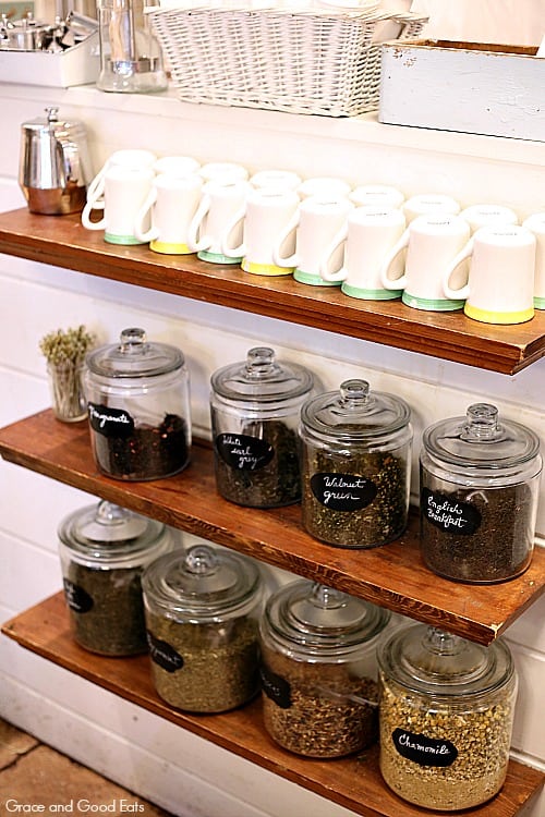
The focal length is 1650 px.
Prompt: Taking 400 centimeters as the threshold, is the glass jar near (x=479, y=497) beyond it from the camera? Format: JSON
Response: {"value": false}

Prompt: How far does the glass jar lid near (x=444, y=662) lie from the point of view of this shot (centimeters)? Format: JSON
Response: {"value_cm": 189.3}

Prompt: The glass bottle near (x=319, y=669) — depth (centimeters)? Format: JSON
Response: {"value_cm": 195.6}

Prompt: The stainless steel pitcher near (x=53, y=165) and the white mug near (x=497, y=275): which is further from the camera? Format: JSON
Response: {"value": "stainless steel pitcher"}

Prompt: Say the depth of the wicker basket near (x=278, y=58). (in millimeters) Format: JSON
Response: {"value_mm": 1809}

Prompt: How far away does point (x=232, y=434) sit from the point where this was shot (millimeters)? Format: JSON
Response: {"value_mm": 1933}

